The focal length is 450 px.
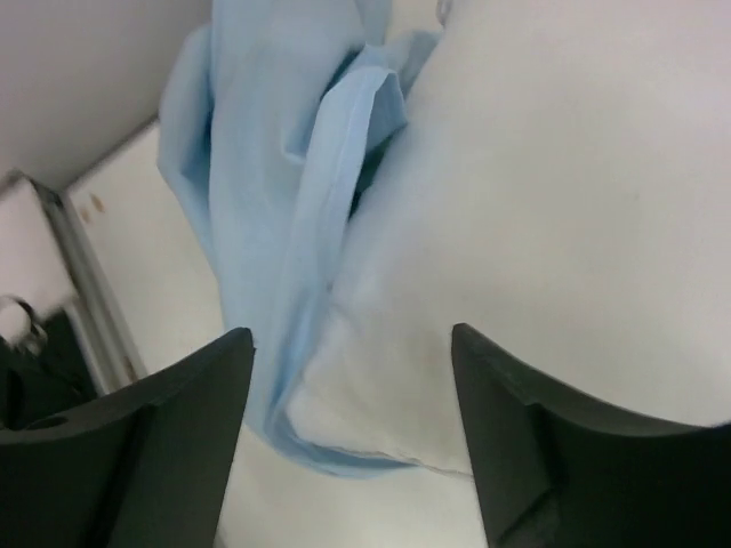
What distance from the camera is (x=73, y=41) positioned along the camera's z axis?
0.485m

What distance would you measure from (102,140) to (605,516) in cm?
67.6

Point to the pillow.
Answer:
[548,171]

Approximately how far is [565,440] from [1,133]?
0.656 m

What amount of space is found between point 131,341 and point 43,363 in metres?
0.085

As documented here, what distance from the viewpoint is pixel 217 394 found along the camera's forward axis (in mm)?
115

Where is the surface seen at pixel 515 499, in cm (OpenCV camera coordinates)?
(2.9, 4.4, 8.8)

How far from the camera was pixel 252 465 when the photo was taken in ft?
1.137

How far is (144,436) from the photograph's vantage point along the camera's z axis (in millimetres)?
78

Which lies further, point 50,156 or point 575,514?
point 50,156

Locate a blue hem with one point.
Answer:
(332, 184)

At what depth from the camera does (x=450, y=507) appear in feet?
0.987

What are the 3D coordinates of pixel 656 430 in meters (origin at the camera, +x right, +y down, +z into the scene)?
(0.040, 0.021, 0.061)

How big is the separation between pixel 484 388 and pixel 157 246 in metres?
0.422

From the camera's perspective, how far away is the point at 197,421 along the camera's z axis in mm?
101

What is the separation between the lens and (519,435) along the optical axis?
8.6 cm

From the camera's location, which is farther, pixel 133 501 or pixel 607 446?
pixel 133 501

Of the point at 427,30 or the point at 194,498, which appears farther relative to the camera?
the point at 427,30

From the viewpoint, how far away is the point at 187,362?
0.110 m
